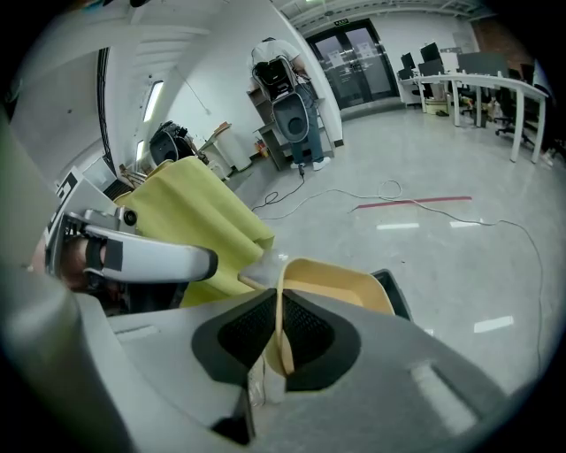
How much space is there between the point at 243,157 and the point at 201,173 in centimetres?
194.9

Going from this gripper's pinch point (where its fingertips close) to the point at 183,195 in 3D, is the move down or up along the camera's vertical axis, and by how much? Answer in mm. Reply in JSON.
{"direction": "up", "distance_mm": 121}

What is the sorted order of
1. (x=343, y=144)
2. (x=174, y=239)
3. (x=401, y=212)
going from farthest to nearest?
(x=343, y=144) → (x=401, y=212) → (x=174, y=239)

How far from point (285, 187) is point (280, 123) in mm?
681

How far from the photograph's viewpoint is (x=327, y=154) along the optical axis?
59.86 inches

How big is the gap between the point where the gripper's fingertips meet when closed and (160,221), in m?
0.292

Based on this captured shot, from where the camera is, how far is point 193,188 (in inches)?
12.09

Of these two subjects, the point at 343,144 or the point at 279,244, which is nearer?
the point at 279,244

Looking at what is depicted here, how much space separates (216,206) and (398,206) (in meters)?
0.955

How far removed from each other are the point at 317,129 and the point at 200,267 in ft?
5.091

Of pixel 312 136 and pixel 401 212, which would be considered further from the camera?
pixel 312 136

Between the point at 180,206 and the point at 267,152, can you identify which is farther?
the point at 267,152

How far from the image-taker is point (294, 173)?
1688 millimetres

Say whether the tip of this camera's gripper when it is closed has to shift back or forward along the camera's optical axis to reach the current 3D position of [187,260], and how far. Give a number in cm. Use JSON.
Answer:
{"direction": "back", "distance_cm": 3.0}

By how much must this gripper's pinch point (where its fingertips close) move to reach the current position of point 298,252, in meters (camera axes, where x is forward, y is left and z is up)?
(0.706, -0.124, -0.120)

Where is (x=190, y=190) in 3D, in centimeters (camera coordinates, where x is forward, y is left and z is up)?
(29.6, 22.4, 8.6)

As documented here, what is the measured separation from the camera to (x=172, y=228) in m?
0.262

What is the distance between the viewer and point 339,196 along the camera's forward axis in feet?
3.219

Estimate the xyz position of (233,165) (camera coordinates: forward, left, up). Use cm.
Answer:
(264.0, 99.6, 128.1)

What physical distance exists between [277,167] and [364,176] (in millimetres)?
1370

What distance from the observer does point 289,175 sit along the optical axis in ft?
5.597

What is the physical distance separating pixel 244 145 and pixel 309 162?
4.315 ft

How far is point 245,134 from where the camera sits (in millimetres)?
2064

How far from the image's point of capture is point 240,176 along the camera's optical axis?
1884 millimetres

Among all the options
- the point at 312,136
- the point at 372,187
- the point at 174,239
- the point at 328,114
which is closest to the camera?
the point at 174,239

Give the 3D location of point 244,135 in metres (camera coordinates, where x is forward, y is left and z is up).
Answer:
(2.083, 0.622, 1.582)

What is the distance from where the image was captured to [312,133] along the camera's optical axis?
118.9 cm
